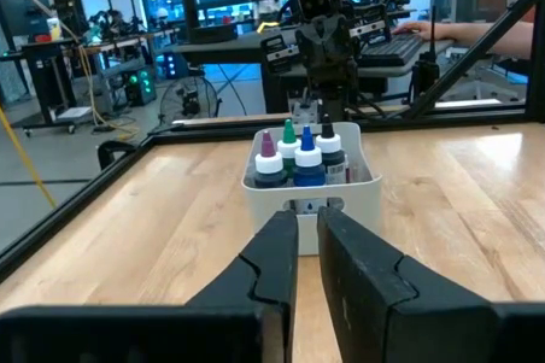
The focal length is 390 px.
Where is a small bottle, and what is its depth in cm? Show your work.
Pixel: (270, 177)
Endpoints: (271, 139), (271, 187)
Span in the image = 187 - 139 = 48 px
Real span ≈ 4.9 cm
Depth = focal length × real span / span in the image = 390 × 4.9 / 48 = 39.8 cm
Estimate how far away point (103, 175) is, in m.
0.642
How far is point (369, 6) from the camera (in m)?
0.538
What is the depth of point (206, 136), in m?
0.793
